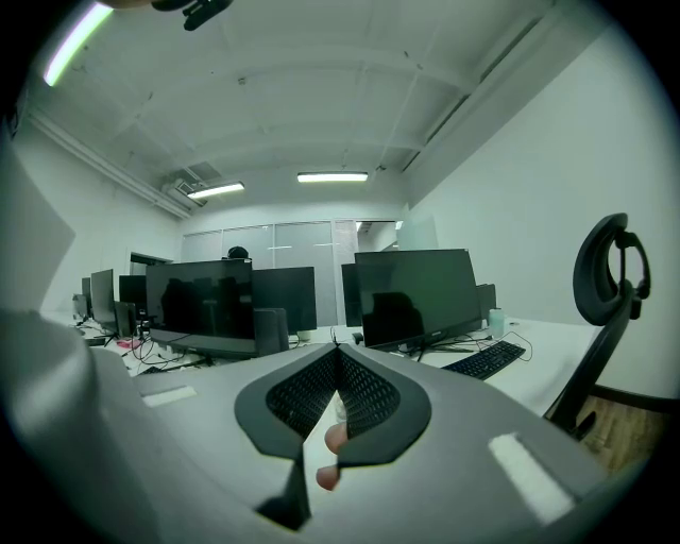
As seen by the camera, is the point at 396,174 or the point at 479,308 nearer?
the point at 479,308

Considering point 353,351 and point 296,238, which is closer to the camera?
point 353,351

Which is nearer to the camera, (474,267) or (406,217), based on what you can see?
(474,267)

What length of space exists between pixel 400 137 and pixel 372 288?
3.086 metres

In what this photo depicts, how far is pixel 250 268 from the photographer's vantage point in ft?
1.705

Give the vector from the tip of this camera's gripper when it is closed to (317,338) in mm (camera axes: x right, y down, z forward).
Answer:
(-139, 390, 840)

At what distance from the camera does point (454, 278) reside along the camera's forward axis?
2.104 ft

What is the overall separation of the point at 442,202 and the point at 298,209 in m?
2.564

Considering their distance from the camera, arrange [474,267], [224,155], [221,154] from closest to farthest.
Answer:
1. [474,267]
2. [221,154]
3. [224,155]

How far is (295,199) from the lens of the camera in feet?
9.887

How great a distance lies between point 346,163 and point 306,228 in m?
1.587

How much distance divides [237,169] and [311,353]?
12.918ft

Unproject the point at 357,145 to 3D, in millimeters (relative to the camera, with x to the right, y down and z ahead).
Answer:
(302, -2192, 2476)

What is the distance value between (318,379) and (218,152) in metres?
3.442

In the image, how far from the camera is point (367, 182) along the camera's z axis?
10.209 ft

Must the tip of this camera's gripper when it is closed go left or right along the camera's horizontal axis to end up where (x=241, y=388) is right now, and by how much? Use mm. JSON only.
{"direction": "left", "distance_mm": 33}

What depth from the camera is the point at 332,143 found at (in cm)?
243.6

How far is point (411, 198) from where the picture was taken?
305.2 centimetres

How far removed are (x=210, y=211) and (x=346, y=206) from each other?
9.772ft

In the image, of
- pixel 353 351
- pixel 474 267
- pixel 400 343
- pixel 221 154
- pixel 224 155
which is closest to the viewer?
pixel 353 351

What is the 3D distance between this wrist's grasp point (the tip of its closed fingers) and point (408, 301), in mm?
550

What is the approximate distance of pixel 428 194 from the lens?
2483 mm

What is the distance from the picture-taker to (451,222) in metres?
2.024

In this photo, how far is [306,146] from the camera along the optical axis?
2430 millimetres

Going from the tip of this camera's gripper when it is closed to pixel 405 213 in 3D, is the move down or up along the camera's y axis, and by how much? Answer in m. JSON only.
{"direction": "up", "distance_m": 1.036}

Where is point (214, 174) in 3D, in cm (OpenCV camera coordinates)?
(-271.3, -198.2, 264.0)

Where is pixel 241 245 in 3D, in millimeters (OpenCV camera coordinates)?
(-1954, -418, 2876)
